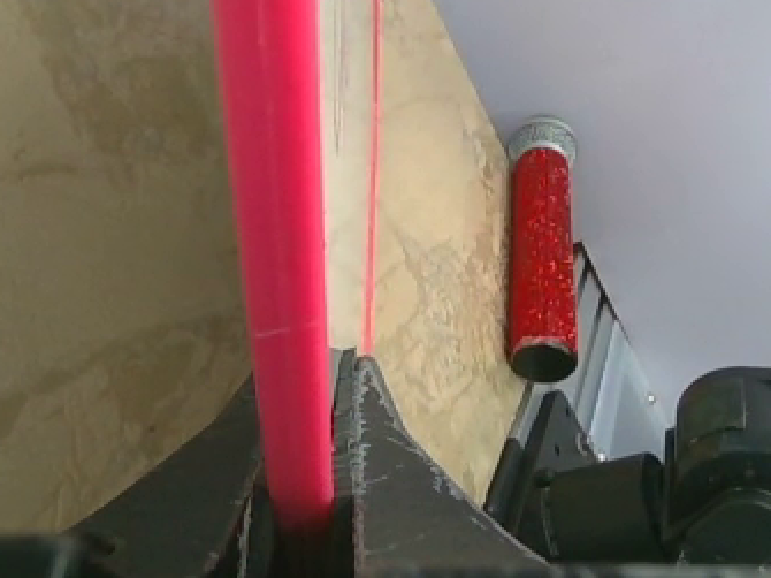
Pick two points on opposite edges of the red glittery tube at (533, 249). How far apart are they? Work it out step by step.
Actual span ≈ 3.8 cm
Opposite edges: (512, 249), (571, 249)
Apparent span = 571 − 512 = 59 px
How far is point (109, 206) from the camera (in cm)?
28.6
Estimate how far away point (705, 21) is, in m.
0.619
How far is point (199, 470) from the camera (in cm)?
9.2
